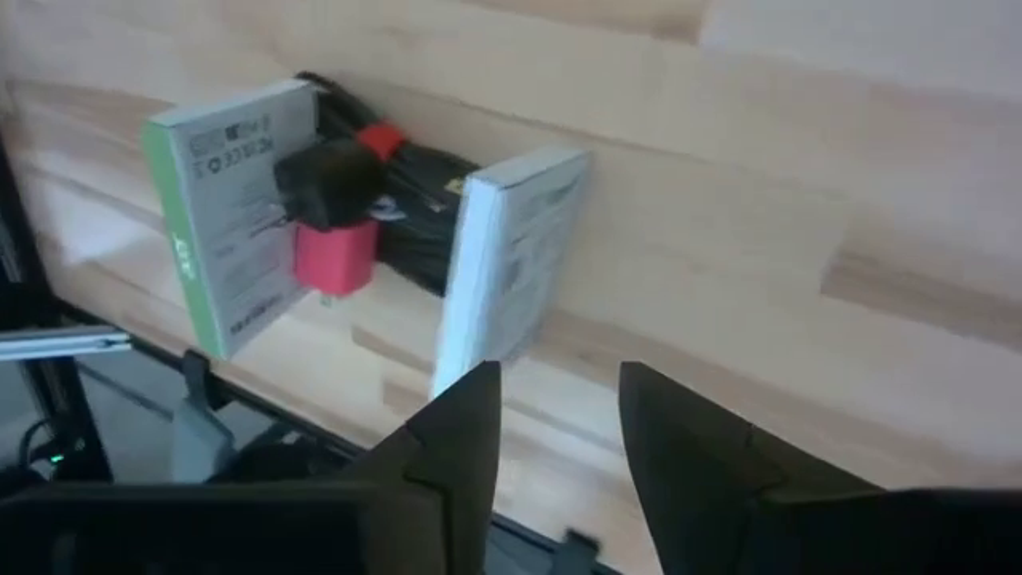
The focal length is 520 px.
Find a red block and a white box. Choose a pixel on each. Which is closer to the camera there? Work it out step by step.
Red block: pixel (332, 254), depth ≈ 26.4 cm
White box: pixel (503, 262), depth ≈ 19.9 cm
Depths: 19.9 < 26.4
Closer to the camera: white box
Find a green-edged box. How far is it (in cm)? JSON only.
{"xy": [232, 224], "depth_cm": 22.8}
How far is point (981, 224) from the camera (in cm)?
19.8
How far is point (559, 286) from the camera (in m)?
0.283
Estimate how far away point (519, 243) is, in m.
0.207
